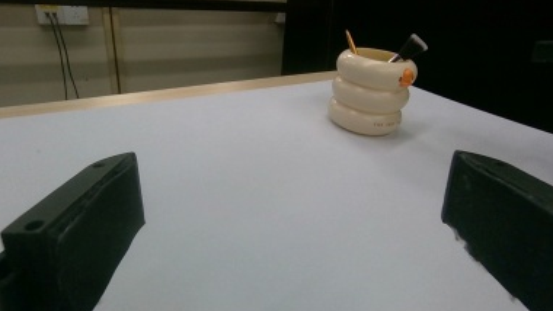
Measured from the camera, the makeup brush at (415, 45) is 395 mm away.
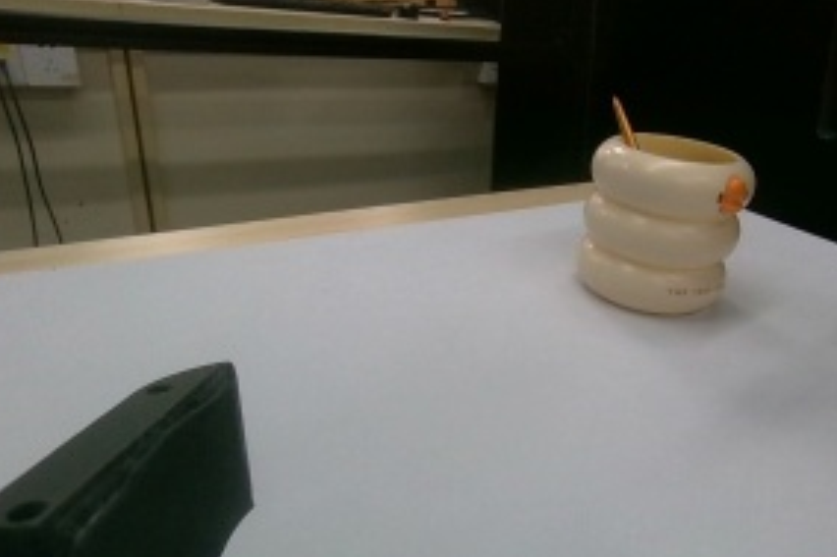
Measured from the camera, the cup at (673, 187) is 369 mm away.
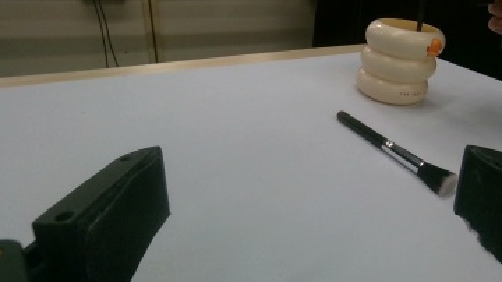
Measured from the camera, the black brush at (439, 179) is 263 mm away.
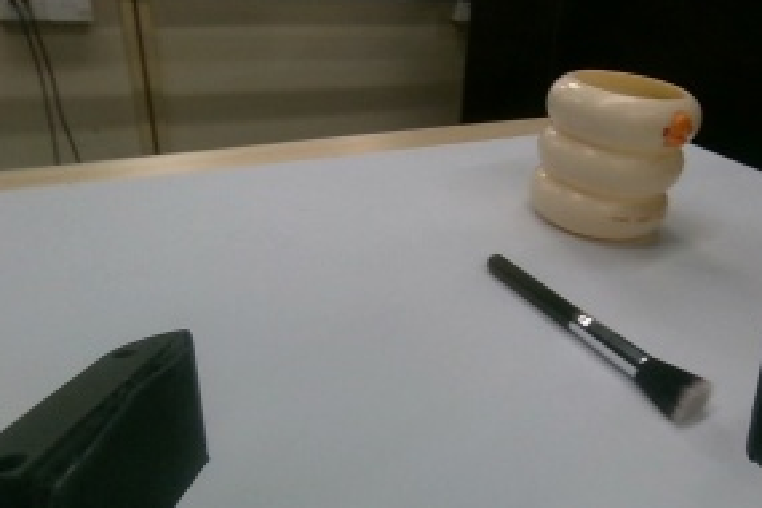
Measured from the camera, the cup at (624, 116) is 359 mm away.
